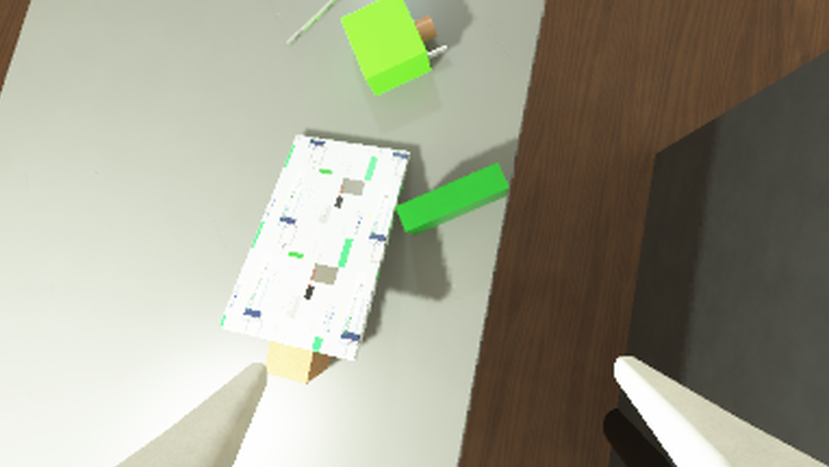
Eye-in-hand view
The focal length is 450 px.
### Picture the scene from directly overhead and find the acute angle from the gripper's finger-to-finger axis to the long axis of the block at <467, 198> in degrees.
~21 deg.

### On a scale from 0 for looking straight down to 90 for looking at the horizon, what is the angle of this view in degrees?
~9 deg.

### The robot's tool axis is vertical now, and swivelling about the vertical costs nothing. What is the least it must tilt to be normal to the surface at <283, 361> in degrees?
~0 deg.

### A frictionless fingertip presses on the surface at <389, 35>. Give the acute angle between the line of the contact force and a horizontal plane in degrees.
~90 deg.

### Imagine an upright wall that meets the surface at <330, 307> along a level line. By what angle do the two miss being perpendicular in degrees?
~19 deg.

